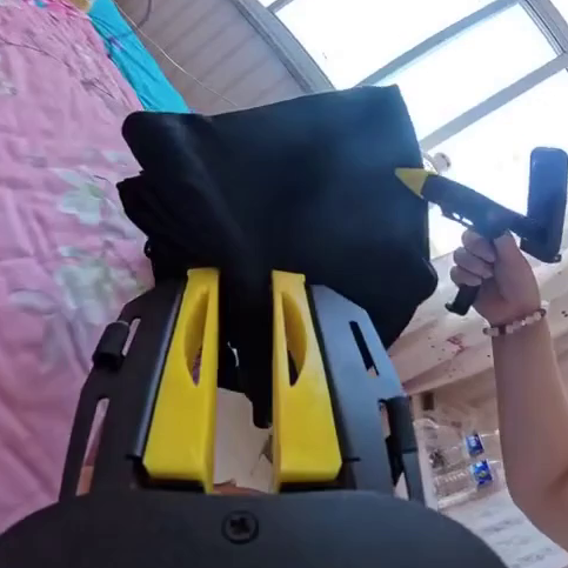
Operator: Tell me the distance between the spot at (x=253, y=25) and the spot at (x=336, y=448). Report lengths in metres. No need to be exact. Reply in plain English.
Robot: 1.60 meters or so.
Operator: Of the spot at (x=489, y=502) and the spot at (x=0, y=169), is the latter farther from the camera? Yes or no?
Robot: No
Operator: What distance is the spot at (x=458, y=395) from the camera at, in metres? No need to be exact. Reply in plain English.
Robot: I'd say 1.31 meters.
